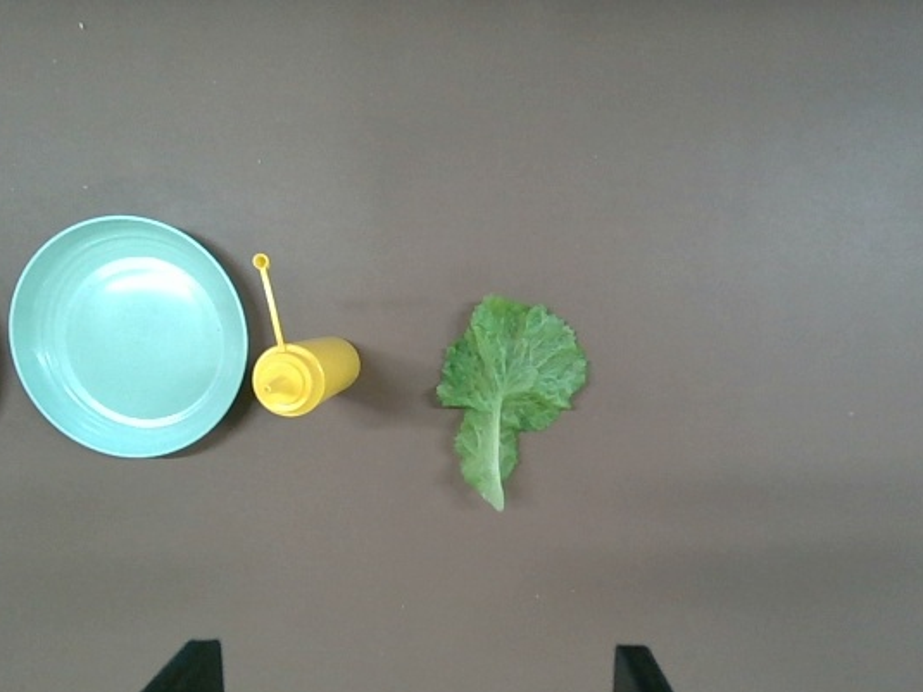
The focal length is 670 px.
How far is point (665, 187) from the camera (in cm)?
54.7
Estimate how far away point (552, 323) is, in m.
0.56
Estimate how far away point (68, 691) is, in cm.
62.2
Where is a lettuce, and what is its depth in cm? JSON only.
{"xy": [508, 385], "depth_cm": 55.2}
